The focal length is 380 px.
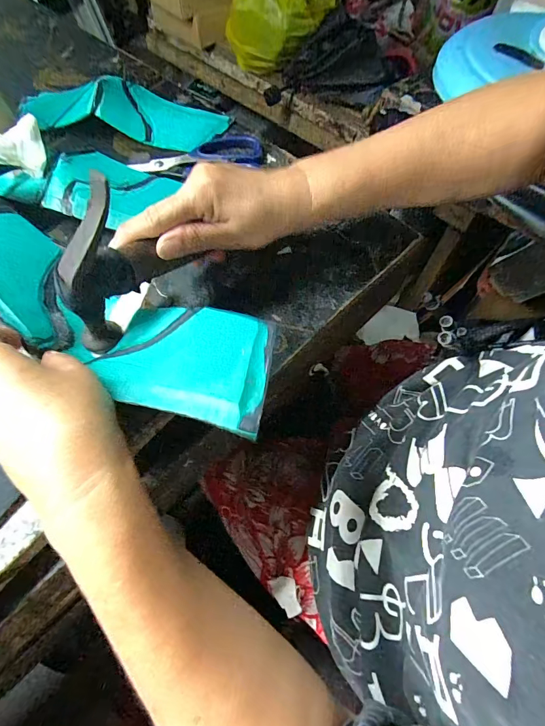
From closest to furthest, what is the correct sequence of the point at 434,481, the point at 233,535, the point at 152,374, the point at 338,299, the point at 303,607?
the point at 152,374
the point at 434,481
the point at 338,299
the point at 303,607
the point at 233,535

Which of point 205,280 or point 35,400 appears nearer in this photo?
point 35,400

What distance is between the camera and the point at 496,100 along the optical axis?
27.6 centimetres

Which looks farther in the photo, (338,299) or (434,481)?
(338,299)

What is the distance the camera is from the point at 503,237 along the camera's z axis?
2.795ft

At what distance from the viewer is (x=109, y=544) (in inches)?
6.60

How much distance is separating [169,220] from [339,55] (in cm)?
83.0

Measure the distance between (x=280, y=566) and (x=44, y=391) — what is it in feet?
1.007

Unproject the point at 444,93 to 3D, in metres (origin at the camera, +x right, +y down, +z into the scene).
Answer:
(0.266, -0.420, 0.599)

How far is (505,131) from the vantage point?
0.887ft

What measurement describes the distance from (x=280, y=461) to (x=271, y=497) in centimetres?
4.9

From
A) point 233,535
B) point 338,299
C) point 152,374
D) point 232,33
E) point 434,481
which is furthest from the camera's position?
point 232,33

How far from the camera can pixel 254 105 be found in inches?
41.35

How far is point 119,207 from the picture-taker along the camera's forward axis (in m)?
0.363

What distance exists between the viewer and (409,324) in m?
1.065

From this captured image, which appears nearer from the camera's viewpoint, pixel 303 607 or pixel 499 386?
pixel 499 386

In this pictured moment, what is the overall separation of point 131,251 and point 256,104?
1015 millimetres

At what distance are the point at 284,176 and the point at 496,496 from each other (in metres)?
0.252

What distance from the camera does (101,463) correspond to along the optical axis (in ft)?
0.578

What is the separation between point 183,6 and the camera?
3.090ft

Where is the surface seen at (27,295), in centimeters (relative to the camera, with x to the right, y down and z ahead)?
(-18.4, -5.1, 27.3)

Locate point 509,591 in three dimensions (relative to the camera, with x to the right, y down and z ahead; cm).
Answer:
(10.2, 9.9, 16.8)

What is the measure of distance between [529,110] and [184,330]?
278 mm
